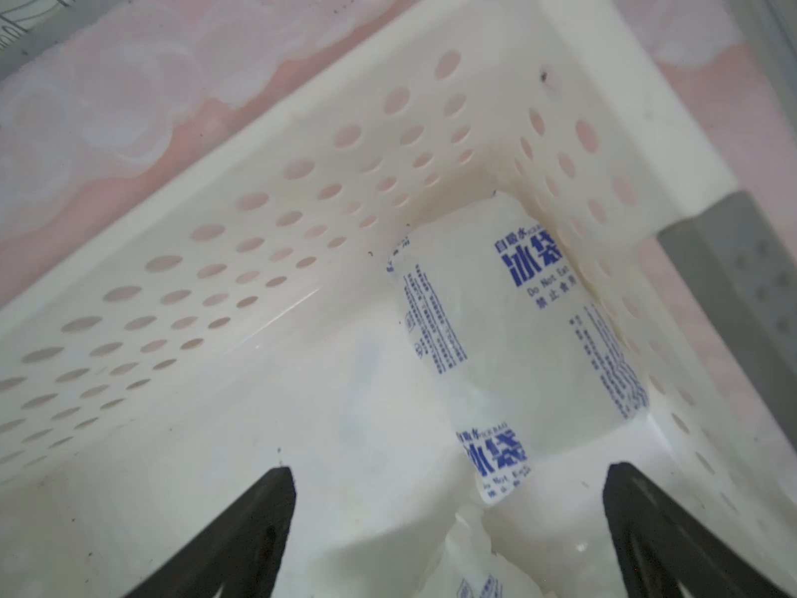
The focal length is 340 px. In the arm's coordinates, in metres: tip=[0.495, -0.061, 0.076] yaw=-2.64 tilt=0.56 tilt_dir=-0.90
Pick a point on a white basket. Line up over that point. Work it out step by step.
White basket: pixel (518, 96)
Going straight down, the gripper lands at: (455, 450)
Offset right in the picture ≈ 0.020 m
Offset up in the picture ≈ 0.102 m
Picture right, in the arm's axes = (cos(yaw), sin(yaw)) = (cos(-2.64), sin(-2.64)) = (-0.877, -0.481)
Picture up, in the arm's axes = (-sin(yaw), cos(yaw)) = (0.481, -0.877)
Move = offset right · picture right + offset up · picture up = 0.020 · (-0.877, -0.481) + 0.102 · (0.481, -0.877) = (0.032, -0.099) m
Goal = tip + move = (0.495, -0.061) + (0.032, -0.099) = (0.527, -0.160) m
Length of the move = √(0.032² + (-0.099)²) = 0.104 m
Lined up to begin with (within 0.02 m)? 0.104 ≥ 0.02, so no
